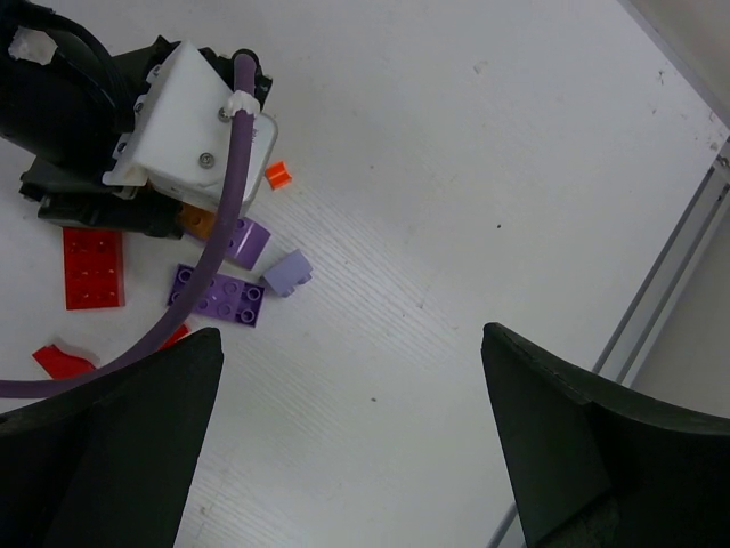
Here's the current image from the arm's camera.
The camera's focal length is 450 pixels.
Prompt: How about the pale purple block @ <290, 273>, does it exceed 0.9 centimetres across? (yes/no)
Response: yes

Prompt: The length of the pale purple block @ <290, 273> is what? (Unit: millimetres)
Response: roughly 32 millimetres

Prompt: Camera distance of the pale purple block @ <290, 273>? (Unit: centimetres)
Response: roughly 32.3 centimetres

